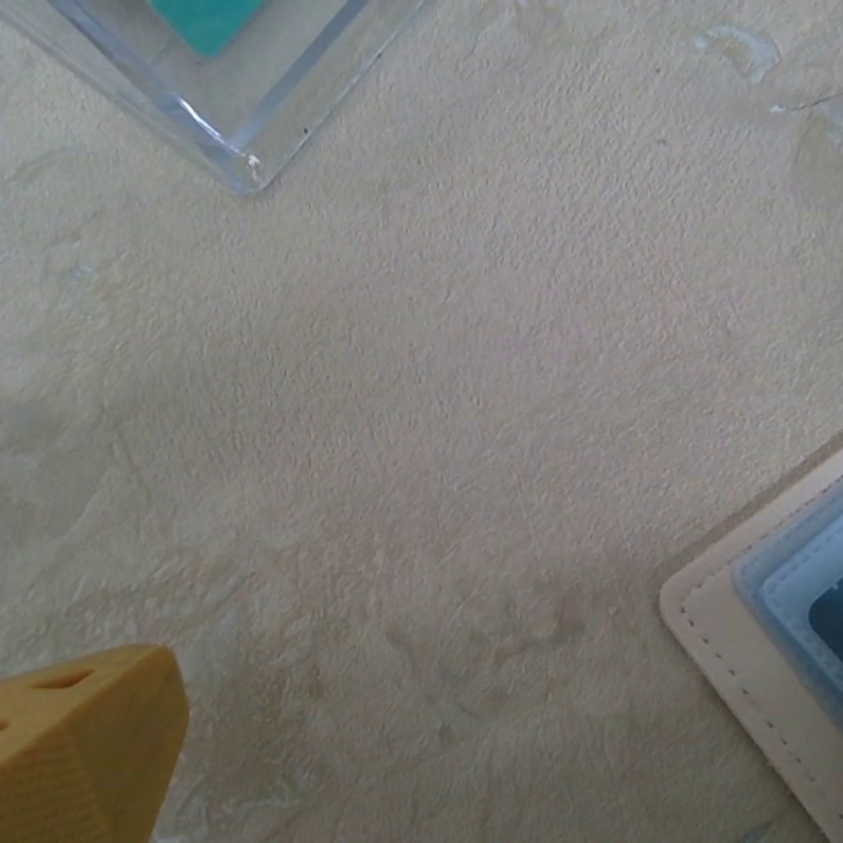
1. Which sideways direction, right or left, would not bring the gripper nearer to the teal card @ x=206, y=25 as the camera sees it?
right
2. With columns numbered from the right edge, is the column shift that would bring the teal card @ x=206, y=25 to the centre negative or positive?
negative
